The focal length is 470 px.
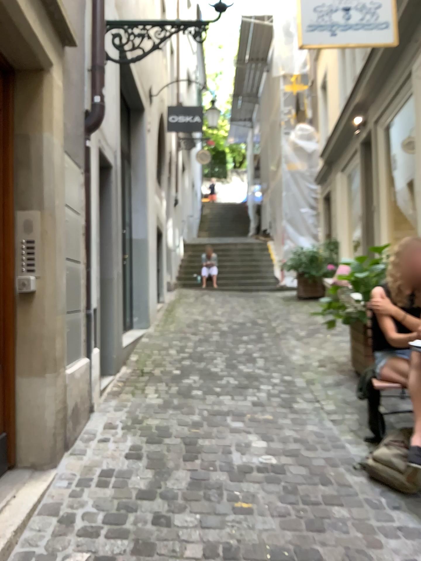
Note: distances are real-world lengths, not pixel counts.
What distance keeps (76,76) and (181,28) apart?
112 cm

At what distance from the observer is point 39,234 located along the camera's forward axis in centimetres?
250

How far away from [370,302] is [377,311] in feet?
0.32

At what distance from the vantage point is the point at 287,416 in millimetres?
3348

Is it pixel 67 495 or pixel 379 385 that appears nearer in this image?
pixel 67 495

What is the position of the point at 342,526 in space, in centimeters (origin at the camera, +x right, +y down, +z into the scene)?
(58, 109, 208)

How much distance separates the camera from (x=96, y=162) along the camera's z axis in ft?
11.5

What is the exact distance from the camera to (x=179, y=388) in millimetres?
3947

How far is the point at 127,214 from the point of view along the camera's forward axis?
15.8 ft

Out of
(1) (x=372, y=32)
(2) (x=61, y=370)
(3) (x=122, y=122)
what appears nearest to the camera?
(2) (x=61, y=370)

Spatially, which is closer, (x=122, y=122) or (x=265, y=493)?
(x=265, y=493)

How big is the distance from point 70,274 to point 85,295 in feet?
1.20

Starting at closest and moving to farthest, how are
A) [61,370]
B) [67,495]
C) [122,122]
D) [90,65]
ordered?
[67,495] < [61,370] < [90,65] < [122,122]

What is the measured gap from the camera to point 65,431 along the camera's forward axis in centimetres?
268

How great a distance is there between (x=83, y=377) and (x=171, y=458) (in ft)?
2.80

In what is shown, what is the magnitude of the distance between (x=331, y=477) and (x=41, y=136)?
2.37 meters

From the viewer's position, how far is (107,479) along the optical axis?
2377mm

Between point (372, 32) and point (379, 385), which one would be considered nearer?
point (379, 385)

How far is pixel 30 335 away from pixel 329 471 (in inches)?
69.2

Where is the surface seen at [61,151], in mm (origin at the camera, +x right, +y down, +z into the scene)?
(-834, -710, 2625)

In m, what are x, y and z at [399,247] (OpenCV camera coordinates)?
(1.07, -0.18, 2.70)

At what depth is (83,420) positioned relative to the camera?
3.03m

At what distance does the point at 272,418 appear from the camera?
3301 millimetres
